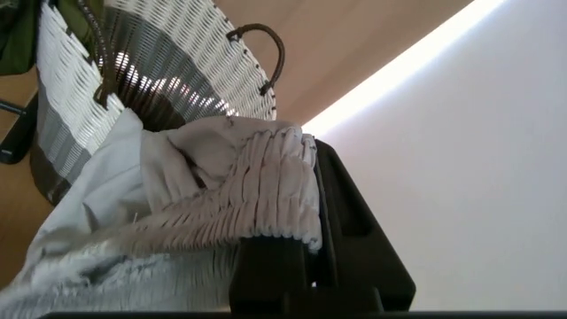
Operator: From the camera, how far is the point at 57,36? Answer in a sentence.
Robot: The estimated depth of the point at 57,36 from the camera is 34.7 cm.
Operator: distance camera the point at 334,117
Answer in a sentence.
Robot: The camera sees the point at 334,117 at a depth of 101.8 cm.
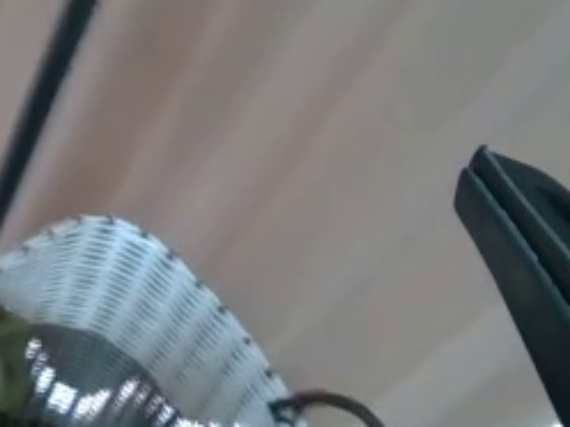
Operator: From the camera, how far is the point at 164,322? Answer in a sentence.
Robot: The estimated depth of the point at 164,322 from the camera is 74.6 cm.
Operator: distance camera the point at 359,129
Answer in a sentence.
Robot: The camera sees the point at 359,129 at a depth of 90.2 cm.
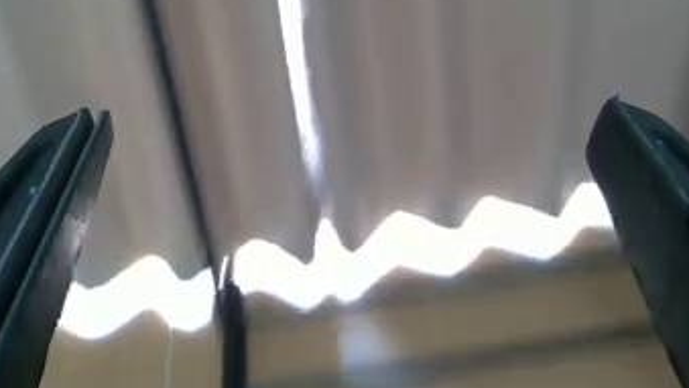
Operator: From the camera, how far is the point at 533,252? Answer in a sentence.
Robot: The estimated depth of the point at 533,252 from the camera is 120.6 cm.
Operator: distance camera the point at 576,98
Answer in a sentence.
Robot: The camera sees the point at 576,98 at a depth of 110.3 cm.
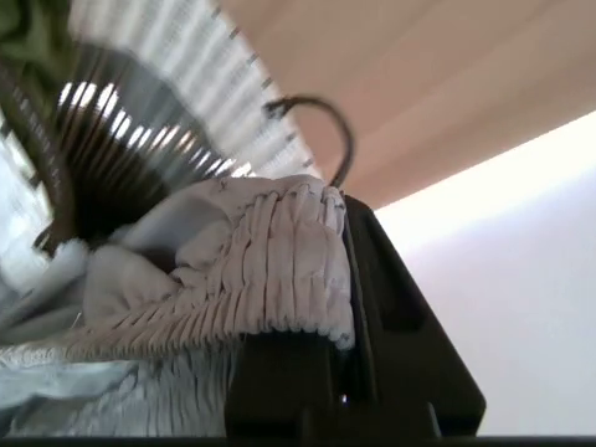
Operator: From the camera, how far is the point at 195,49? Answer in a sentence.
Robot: The estimated depth of the point at 195,49 from the camera is 51.8 cm.
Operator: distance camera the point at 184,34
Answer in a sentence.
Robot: The camera sees the point at 184,34 at a depth of 50.8 cm.
